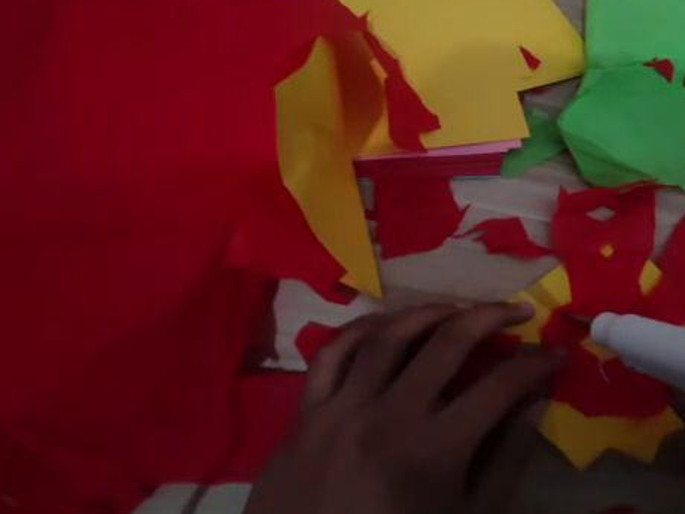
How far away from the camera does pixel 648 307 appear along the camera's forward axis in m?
0.218

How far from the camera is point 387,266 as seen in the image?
0.250 metres

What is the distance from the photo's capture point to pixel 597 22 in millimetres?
210

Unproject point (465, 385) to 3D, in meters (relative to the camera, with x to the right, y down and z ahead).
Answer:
(0.050, 0.069, 0.210)

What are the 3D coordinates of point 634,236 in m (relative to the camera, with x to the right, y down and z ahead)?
(0.146, -0.006, 0.220)

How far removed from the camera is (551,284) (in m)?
0.233

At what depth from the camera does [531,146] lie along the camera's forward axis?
233 mm

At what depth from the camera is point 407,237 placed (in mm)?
248

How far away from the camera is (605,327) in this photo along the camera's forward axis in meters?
0.192

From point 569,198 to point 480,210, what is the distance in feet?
0.158

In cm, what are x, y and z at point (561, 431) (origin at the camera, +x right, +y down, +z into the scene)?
(9.6, 10.5, 22.4)

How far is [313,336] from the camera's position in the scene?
251 millimetres

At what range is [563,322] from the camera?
0.230 meters

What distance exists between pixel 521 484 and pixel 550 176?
0.179 metres
